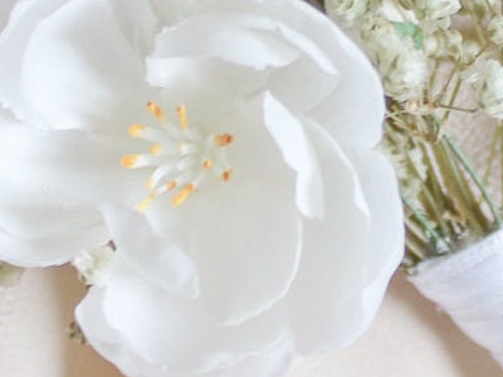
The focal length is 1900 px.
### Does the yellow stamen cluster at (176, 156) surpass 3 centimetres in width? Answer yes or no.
No.

